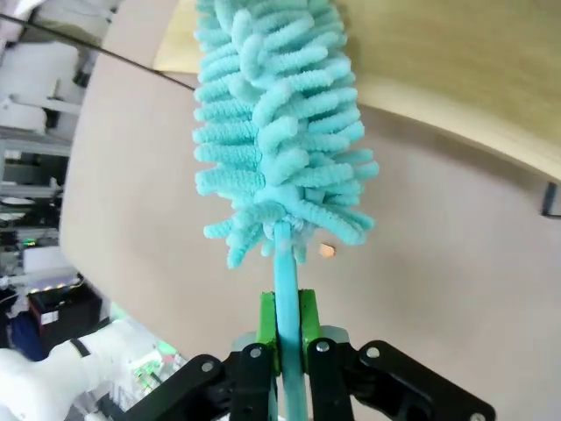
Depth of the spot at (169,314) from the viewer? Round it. 47 centimeters
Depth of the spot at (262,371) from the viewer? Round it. 9 centimeters
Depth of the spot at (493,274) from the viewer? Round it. 29 centimeters
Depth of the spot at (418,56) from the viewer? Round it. 17 centimeters
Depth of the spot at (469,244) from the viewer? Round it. 30 centimeters
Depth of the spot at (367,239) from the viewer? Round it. 34 centimeters
